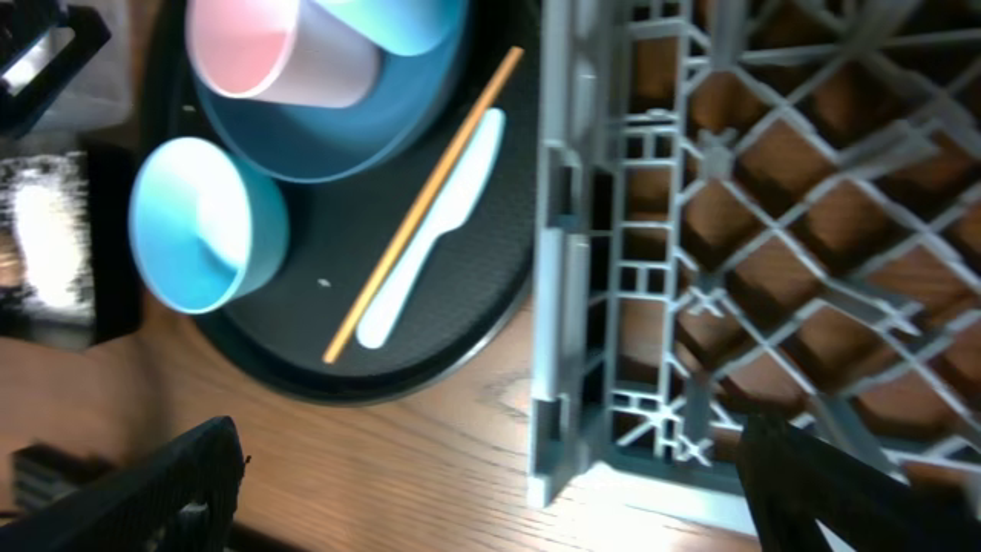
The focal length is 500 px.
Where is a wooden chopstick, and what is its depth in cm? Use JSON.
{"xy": [488, 97], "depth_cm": 28.8}
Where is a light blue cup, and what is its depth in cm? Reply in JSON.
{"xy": [209, 224], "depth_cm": 39.2}
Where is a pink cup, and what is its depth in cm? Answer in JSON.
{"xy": [318, 51], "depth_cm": 25.5}
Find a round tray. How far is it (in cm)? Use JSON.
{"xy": [273, 328], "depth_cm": 37.5}
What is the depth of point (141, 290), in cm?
44.4
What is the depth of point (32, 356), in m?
0.53
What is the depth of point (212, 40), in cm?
26.5
